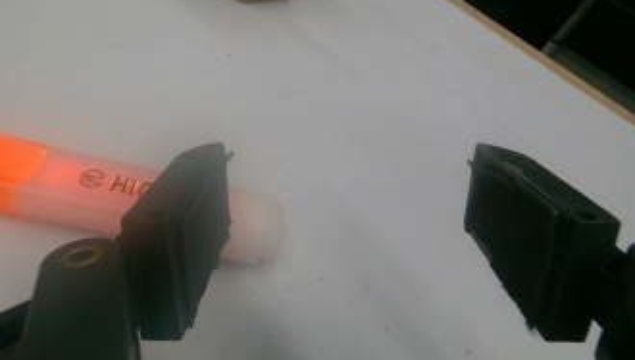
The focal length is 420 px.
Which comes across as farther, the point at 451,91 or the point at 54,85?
the point at 451,91

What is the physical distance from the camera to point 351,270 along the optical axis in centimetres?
15.7

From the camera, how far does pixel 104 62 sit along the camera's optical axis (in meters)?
0.187

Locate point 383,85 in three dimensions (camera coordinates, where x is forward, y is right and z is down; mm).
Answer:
(257, 41, -58)

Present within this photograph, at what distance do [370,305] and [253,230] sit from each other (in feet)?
0.163

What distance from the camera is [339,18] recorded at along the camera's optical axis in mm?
301

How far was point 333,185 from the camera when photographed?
0.183m

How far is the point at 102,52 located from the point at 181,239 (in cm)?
16.0

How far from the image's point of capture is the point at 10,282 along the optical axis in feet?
0.379

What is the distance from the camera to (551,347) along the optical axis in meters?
0.163

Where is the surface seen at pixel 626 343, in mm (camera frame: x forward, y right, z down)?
(63, 46, 24)

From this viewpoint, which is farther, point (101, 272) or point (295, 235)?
point (295, 235)

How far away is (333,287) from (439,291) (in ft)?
0.145

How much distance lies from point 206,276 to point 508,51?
375mm

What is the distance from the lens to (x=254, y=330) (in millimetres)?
130

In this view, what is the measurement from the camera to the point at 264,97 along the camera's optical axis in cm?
20.9

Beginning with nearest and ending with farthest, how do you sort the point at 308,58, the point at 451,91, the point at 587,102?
the point at 308,58 → the point at 451,91 → the point at 587,102

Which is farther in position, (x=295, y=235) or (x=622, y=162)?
(x=622, y=162)

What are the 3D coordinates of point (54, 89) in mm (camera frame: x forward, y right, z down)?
(167, -107, -37)

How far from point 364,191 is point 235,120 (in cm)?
6.7

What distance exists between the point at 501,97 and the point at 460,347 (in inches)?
8.28

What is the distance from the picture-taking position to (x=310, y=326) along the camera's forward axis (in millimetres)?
137

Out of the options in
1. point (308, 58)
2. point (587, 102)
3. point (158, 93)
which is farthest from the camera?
point (587, 102)
